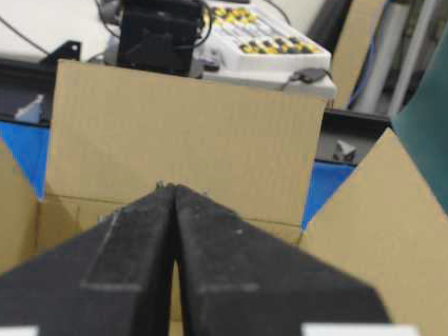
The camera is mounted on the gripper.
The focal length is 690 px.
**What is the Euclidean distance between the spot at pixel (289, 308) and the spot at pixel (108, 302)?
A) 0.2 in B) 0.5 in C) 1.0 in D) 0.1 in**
C

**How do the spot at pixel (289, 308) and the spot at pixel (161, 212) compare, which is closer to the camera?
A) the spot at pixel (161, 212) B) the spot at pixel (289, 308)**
B

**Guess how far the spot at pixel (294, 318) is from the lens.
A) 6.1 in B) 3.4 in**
B

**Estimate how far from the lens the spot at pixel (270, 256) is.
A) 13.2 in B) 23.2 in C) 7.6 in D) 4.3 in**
D

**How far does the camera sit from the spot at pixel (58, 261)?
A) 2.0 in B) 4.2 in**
B

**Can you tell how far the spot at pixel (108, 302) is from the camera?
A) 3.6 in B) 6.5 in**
A

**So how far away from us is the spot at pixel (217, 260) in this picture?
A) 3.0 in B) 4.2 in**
B

